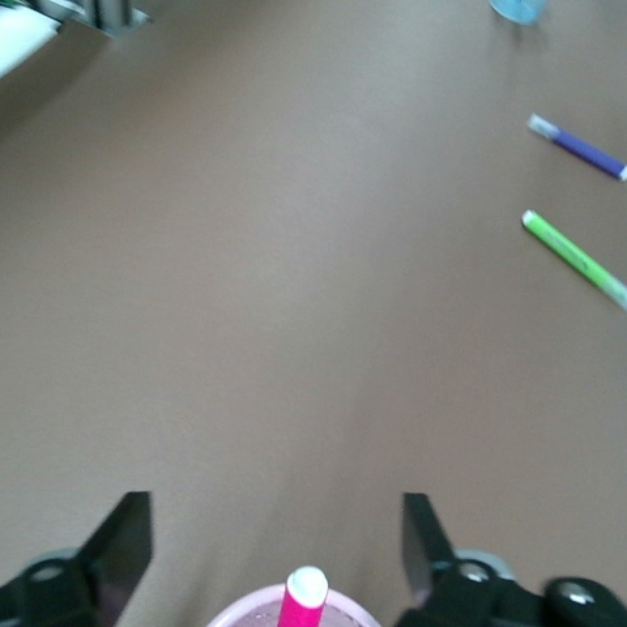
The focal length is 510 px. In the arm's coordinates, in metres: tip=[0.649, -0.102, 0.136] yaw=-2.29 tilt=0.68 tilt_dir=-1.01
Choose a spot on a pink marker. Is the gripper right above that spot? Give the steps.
Pink marker: at (307, 587)
Where the gripper would land: (238, 563)
Gap right in the picture ≈ 0.016 m
Gap up in the picture ≈ -0.020 m
Picture right, in the arm's axes = (cos(yaw), sin(yaw)) = (cos(-2.29), sin(-2.29)) = (-0.659, -0.752)
Picture up, in the arm's axes = (-sin(yaw), cos(yaw)) = (0.752, -0.659)
Move = gap right × picture right + gap up × picture up = 0.016 × (-0.659, -0.752) + (-0.020) × (0.752, -0.659) = (-0.026, 0.001) m
Target = tip + move = (0.649, -0.102) + (-0.026, 0.001) = (0.623, -0.101) m
Length of the move = √((-0.026)² + 0.001²) = 0.026 m
Lined up (within 0.02 m)? 0.026 ≥ 0.02, so no
